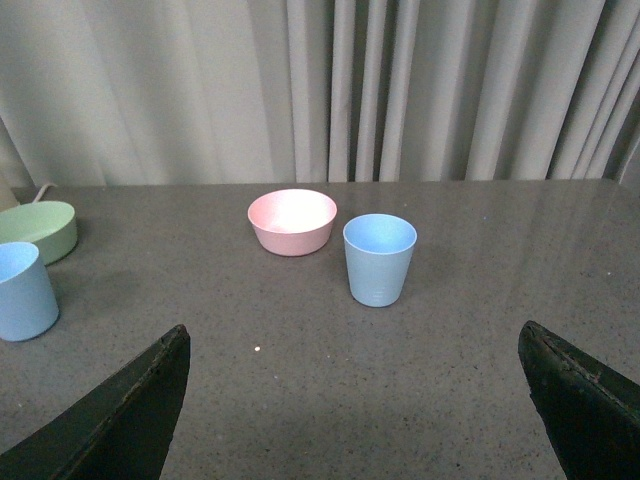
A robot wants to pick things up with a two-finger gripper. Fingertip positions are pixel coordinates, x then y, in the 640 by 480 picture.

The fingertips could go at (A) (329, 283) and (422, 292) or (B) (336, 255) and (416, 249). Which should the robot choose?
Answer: B

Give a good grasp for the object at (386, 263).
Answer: [[336, 250], [420, 257]]

